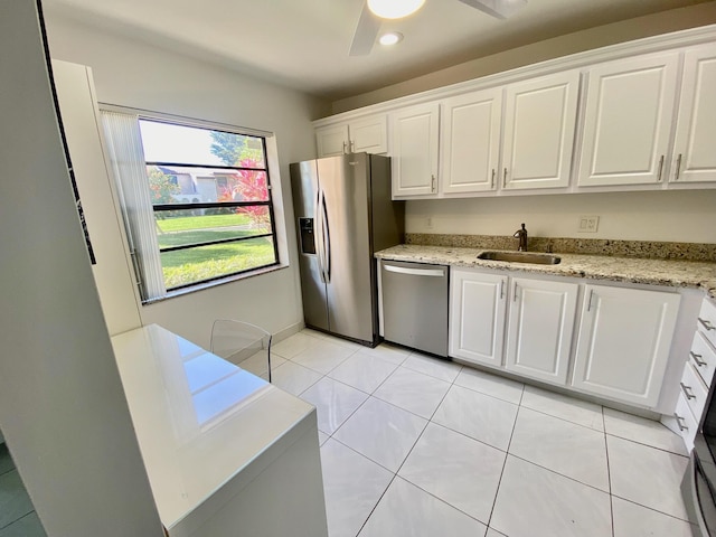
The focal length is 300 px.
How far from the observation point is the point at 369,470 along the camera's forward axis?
64.0 inches

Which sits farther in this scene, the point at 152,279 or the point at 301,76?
the point at 301,76

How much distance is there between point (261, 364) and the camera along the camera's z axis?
2646 millimetres

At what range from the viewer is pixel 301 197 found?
9.66ft

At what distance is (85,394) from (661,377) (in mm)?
2552

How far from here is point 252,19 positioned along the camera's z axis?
1.78m

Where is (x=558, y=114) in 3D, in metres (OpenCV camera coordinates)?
(1.33, -1.02, 1.99)

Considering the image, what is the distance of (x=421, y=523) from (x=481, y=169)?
7.37 feet

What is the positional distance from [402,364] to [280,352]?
3.77 ft

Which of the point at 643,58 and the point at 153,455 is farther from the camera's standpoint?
the point at 643,58

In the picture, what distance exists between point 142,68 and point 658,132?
322 cm

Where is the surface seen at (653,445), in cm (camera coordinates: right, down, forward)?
(166, 99, 169)

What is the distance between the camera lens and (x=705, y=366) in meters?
1.47

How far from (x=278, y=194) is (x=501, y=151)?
1.98 m

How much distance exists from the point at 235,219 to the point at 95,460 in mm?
2443

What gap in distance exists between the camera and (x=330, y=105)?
340 cm

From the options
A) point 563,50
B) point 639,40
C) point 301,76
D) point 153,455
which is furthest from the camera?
point 301,76

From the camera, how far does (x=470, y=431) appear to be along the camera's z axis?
6.06 ft

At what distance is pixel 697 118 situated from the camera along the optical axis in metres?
1.66

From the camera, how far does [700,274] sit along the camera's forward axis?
1.69 metres

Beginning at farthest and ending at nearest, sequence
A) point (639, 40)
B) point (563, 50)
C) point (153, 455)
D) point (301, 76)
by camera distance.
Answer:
point (301, 76)
point (563, 50)
point (639, 40)
point (153, 455)

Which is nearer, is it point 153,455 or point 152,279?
point 153,455

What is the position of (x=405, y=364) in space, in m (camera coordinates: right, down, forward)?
(0.41, 0.82, 2.60)
